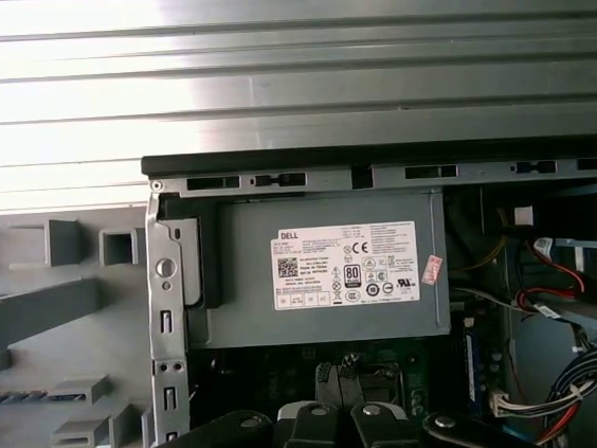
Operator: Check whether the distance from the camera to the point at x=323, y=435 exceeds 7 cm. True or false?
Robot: true
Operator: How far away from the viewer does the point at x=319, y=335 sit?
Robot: I'd estimate 22.3 cm.
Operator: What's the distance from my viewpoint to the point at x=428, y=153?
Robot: 21.2 cm.
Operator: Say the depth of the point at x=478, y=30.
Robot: 38.2 cm from the camera.
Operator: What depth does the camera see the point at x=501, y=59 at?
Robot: That's 38.1 cm.
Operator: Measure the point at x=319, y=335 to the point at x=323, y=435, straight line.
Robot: About 12.9 cm apart.
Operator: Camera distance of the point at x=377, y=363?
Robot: About 36.1 cm.
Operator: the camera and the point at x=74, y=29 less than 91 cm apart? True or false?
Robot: true
